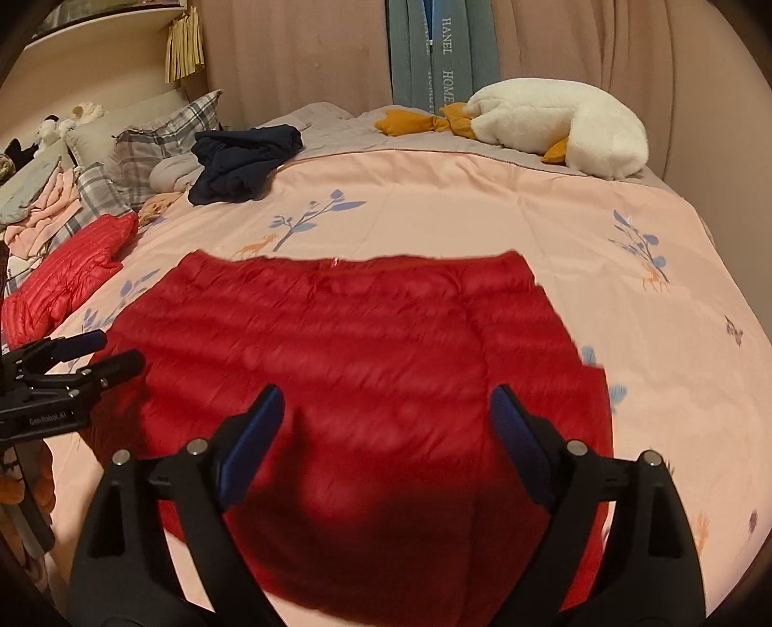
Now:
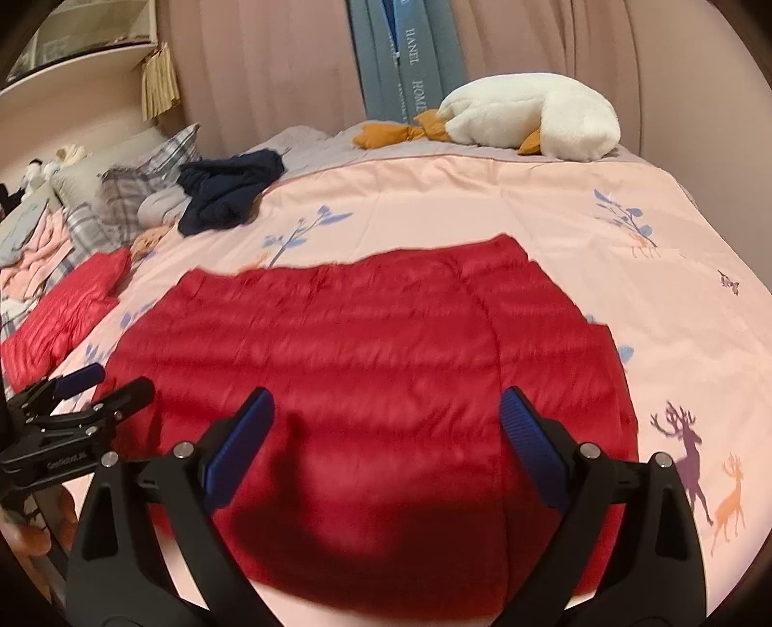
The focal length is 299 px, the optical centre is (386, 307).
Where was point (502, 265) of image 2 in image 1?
[505, 288]
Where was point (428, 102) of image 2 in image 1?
[457, 94]
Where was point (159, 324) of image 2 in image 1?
[157, 306]
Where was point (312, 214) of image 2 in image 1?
[325, 198]
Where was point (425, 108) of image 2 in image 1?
[453, 99]
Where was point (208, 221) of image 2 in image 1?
[218, 192]
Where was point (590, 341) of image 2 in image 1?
[580, 385]
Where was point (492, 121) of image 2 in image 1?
[520, 125]
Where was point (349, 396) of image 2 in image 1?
[335, 421]
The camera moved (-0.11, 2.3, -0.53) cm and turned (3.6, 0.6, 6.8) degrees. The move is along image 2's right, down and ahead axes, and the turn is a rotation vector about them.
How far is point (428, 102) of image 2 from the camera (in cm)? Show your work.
In image 1: (457, 94)
Lens distortion: too large to triangulate
Depth by eye ≈ 106.5 cm
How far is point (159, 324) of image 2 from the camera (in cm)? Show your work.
In image 1: (157, 306)
Lens distortion: too large to triangulate
Depth by eye ≈ 22.7 cm
